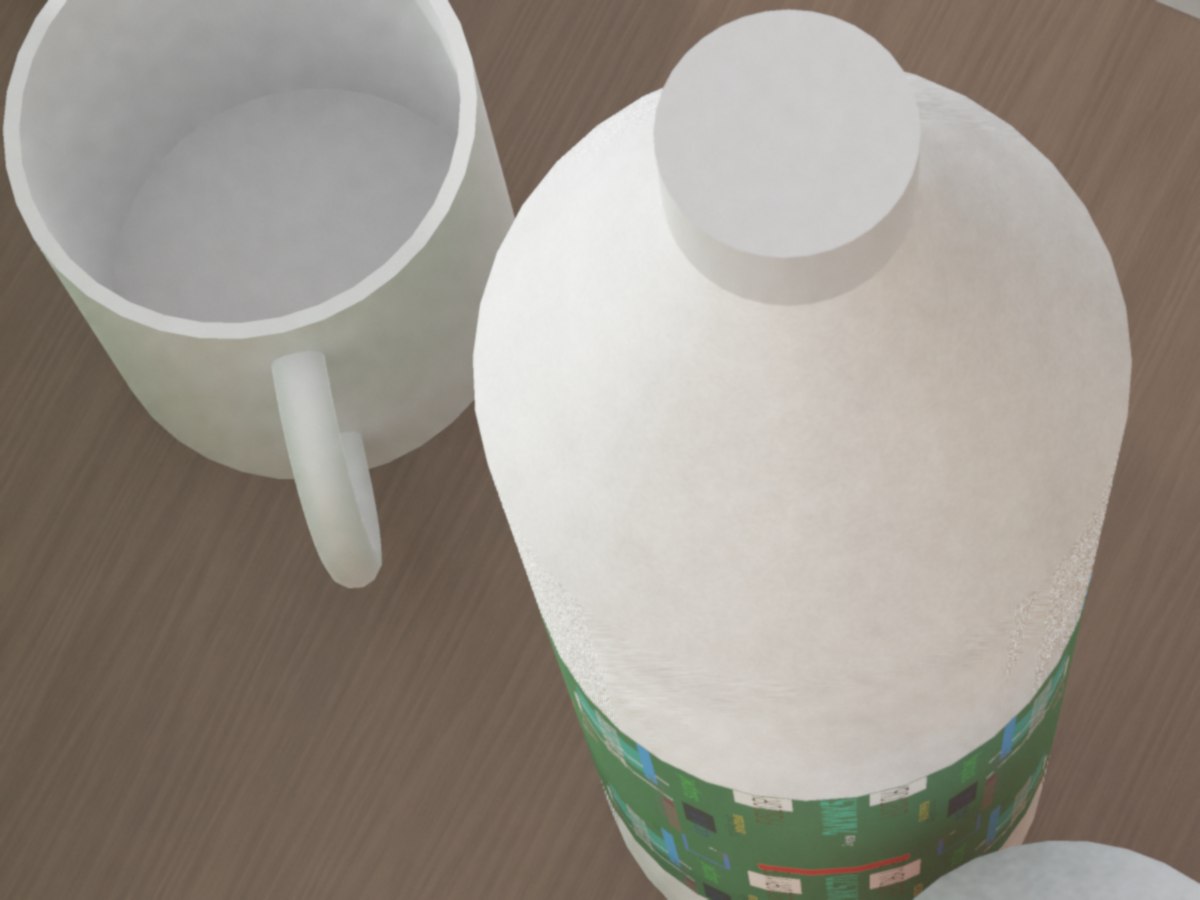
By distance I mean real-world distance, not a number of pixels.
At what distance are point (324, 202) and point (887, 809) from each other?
237mm

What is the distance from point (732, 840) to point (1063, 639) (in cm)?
7.8

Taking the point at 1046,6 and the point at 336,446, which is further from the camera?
the point at 1046,6

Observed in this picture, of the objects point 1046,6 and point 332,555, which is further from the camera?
point 1046,6

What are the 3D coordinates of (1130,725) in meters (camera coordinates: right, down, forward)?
(0.104, 0.054, 0.679)

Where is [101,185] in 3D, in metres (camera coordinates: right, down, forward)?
(-0.101, -0.054, 0.702)

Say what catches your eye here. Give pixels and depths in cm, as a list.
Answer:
- bottle (807, 460): 42.1 cm

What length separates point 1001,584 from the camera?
0.45 m

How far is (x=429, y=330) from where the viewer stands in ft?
2.17

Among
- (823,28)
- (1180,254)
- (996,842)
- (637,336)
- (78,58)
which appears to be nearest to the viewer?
(823,28)

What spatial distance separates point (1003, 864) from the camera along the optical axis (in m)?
0.53

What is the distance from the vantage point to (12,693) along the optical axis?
699mm

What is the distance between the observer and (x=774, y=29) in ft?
1.28

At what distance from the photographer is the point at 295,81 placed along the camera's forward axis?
2.380ft

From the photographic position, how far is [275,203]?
0.72 meters

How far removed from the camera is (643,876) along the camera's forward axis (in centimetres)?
67.8

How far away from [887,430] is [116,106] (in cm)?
31.0

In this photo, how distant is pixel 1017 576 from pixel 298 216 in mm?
305
